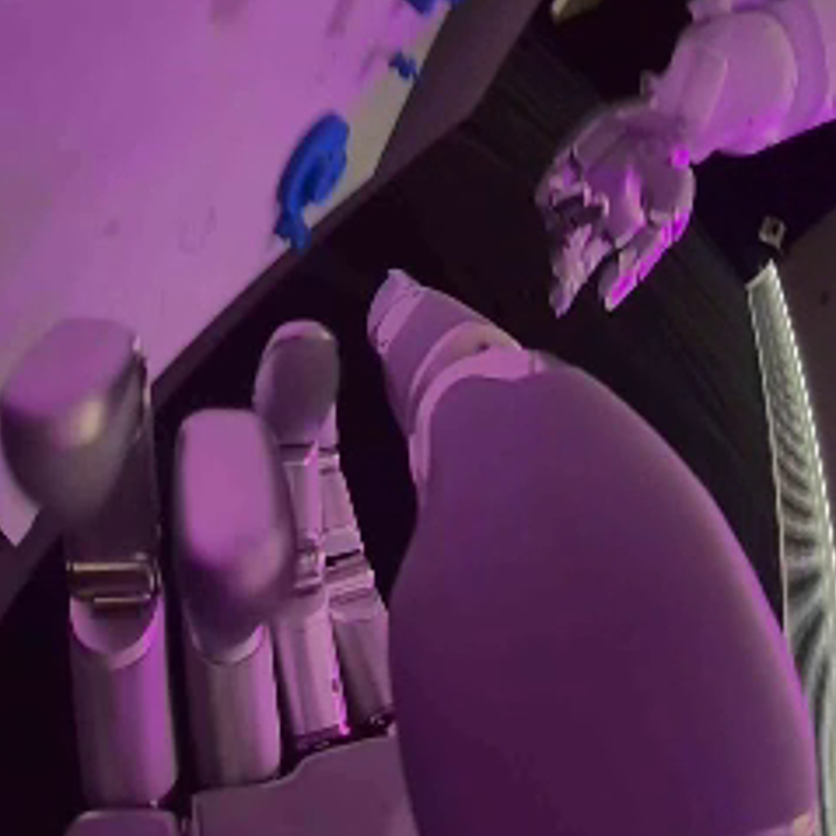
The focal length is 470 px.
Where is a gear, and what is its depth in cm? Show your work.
Pixel: (313, 176)
Edge pixels: (280, 240), (342, 115)
Span in the image = √((342 - 280)² + (240 - 115)²) = 140 px
Physical span ≈ 8.2 cm
Depth = focal length × physical span / span in the image = 470 × 8.2 / 140 = 27.5 cm
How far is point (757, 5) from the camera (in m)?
0.247
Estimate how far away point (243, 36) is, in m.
0.149
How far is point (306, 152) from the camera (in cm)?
26.4
